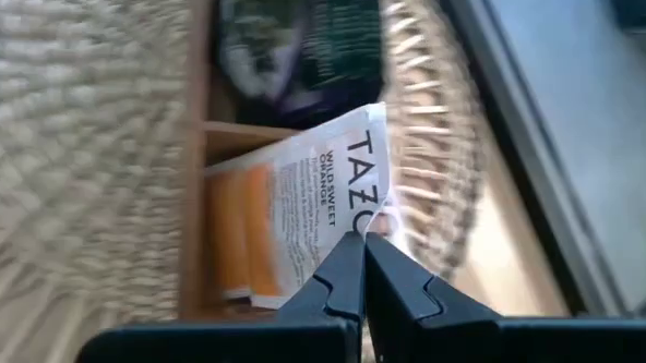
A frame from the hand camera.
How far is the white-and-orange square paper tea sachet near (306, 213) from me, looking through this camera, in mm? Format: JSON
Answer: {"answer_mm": 126}
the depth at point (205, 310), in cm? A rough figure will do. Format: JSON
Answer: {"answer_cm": 17}
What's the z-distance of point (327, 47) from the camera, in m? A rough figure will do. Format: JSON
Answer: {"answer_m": 0.15}
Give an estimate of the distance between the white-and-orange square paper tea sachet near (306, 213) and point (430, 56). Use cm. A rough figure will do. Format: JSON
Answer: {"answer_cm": 20}
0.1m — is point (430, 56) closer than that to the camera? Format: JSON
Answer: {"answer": false}
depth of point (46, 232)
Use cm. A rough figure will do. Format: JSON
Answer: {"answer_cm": 16}
